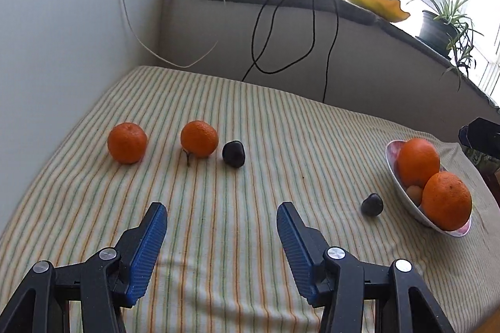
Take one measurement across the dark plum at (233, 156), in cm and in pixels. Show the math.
True size ≈ 2.6 cm
Endpoints: (233, 140), (233, 168)
Size in the image = 168 - 140 = 28 px
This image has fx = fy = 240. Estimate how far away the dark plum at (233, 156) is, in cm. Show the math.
Distance = focal length · true size / size in the image = 240 · 2.6 / 28 = 22.3 cm
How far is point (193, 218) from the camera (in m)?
0.181
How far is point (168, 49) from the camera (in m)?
0.495
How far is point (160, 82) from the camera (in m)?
0.341
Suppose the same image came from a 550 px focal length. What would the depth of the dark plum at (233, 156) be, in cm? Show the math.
Distance = focal length · true size / size in the image = 550 · 2.6 / 28 = 51.1 cm
